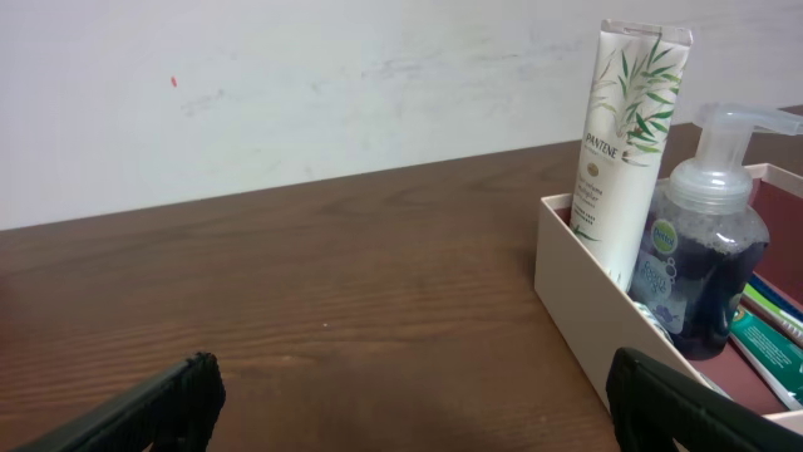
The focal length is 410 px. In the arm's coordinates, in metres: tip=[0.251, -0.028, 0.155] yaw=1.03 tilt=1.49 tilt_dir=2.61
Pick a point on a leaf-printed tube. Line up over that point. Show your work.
Leaf-printed tube: pixel (624, 138)
Going straight down, the gripper lands: below the image
Error right in the image ≈ 0.128 m
Error up in the image ≈ 0.167 m
Image right, in the arm's axes = (cos(yaw), sin(yaw)) = (cos(1.03), sin(1.03)) = (0.515, 0.857)
Image up, in the arm's axes = (-sin(yaw), cos(yaw)) = (-0.857, 0.515)
Move = error right · image right + error up · image up = 0.128 · (0.515, 0.857) + 0.167 · (-0.857, 0.515) = (-0.077, 0.196) m
Goal = tip + move = (0.251, -0.028) + (-0.077, 0.196) = (0.174, 0.168) m
Length of the move = √((-0.077)² + 0.196²) = 0.211 m
Lined up before the move (within 0.02 m)? 0.211 ≥ 0.02, so no
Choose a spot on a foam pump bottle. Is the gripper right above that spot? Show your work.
Foam pump bottle: pixel (703, 251)
Going straight down, the gripper lands: below the image
Error right in the image ≈ 0.173 m
Error up in the image ≈ 0.138 m
Image right, in the arm's axes = (cos(yaw), sin(yaw)) = (cos(1.03), sin(1.03)) = (0.515, 0.857)
Image up, in the arm's axes = (-sin(yaw), cos(yaw)) = (-0.857, 0.515)
Move = error right · image right + error up · image up = 0.173 · (0.515, 0.857) + 0.138 · (-0.857, 0.515) = (-0.029, 0.219) m
Goal = tip + move = (0.251, -0.028) + (-0.029, 0.219) = (0.222, 0.191) m
Length of the move = √((-0.029)² + 0.219²) = 0.221 m
Lined up (within 0.02 m)? 0.221 ≥ 0.02, so no
